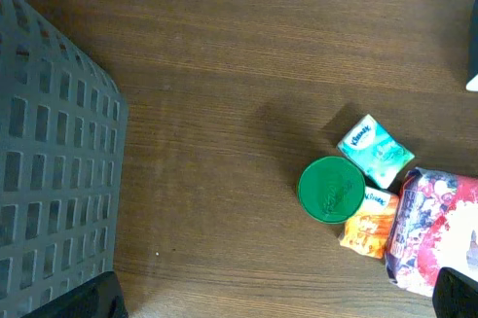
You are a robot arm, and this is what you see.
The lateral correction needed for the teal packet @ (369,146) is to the right.
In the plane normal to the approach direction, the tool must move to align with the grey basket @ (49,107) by 185 millimetres left and 11 millimetres up.
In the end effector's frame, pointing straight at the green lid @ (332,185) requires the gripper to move down.
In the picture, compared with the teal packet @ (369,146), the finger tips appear lower.
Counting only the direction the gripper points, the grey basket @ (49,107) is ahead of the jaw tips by 177 millimetres.
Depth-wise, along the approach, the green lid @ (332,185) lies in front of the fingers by 204 millimetres.
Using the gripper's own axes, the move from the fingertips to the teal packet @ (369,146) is 101 millimetres right, 56 millimetres down and 268 millimetres forward.
